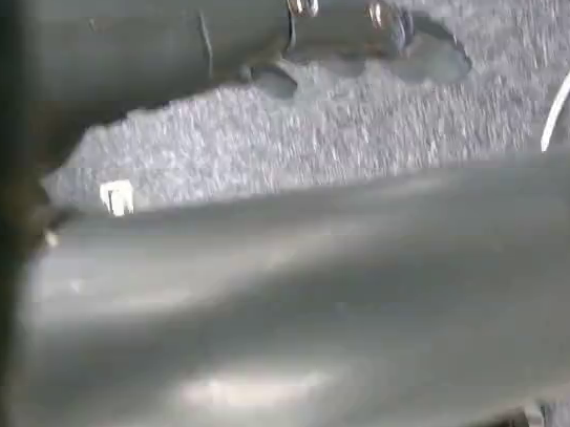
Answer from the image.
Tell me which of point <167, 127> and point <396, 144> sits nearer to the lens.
point <396, 144>
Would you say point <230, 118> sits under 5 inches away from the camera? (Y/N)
N
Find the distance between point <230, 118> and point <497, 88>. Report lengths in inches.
6.6
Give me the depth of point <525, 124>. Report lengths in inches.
8.5
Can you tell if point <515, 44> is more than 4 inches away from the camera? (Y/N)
Y
